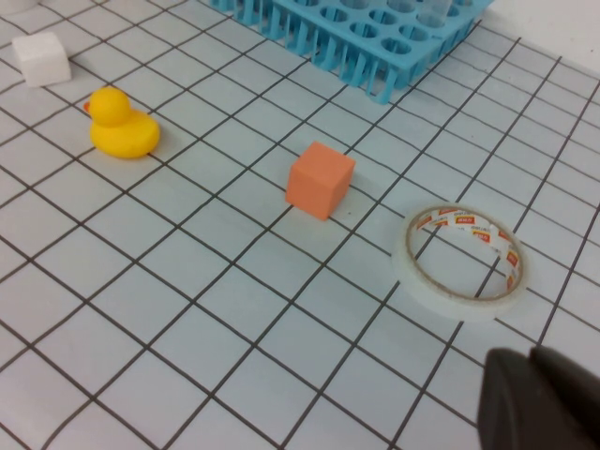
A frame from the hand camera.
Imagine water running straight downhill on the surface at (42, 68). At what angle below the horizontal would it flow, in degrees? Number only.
77
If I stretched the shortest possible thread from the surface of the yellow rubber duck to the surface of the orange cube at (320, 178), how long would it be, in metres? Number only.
0.105
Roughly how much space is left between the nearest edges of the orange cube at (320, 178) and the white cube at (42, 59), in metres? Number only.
0.213
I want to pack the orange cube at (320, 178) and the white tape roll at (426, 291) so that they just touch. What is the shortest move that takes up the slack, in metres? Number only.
0.047
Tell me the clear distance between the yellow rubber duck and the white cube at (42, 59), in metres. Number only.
0.078
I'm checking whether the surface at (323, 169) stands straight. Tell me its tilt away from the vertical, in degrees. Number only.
87
